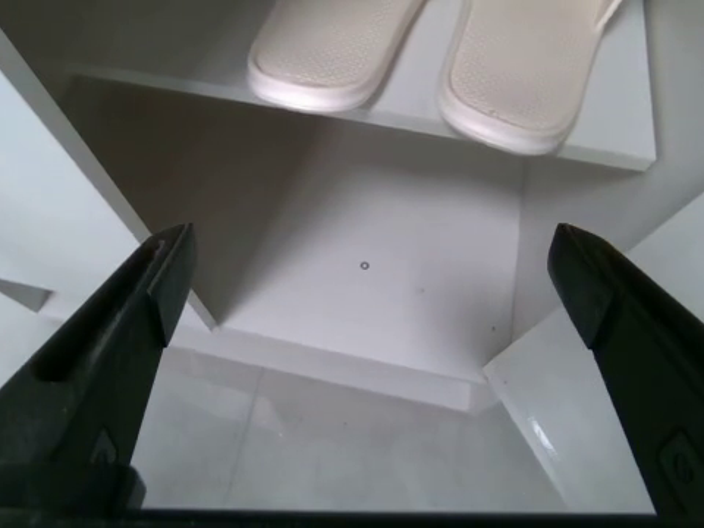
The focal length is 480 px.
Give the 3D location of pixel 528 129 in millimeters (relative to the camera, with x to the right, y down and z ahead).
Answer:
(90, -69, 245)

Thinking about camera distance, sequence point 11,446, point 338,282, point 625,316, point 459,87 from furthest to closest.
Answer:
point 338,282 > point 459,87 > point 625,316 > point 11,446

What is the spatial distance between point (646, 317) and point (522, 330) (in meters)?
0.347

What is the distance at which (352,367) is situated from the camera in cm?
56.5

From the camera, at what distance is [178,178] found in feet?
1.681

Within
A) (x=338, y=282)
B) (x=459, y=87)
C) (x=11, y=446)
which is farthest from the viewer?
(x=338, y=282)

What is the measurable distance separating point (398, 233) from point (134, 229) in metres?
0.263

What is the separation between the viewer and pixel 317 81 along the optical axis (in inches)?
10.14

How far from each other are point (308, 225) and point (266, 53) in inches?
9.23

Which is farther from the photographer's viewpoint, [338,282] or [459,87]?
[338,282]

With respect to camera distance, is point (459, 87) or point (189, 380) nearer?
point (459, 87)

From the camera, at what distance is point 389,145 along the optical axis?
51.9 centimetres

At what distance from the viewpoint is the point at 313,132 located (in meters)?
0.529

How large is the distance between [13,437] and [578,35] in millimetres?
310

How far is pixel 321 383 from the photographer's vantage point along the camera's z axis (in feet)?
1.867

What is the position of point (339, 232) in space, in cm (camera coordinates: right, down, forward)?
(-1.2, -3.2, 48.5)

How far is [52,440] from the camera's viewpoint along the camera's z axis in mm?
65

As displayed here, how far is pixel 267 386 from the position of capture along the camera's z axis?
56.5cm

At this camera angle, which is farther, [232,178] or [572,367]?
[232,178]

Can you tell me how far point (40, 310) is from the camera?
0.568 m

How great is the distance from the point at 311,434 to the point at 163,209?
0.980 ft

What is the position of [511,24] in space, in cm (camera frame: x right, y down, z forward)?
(9.1, -13.7, 27.3)
